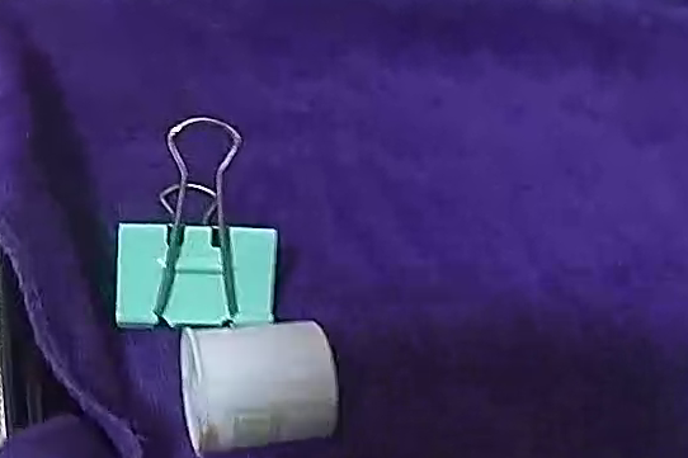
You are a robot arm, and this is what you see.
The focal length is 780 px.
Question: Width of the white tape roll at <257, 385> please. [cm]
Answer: I'd say 3.4 cm.

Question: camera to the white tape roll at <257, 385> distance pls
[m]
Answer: Somewhere near 0.171 m.

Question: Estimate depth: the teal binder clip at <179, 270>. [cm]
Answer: Estimated at 20.2 cm.

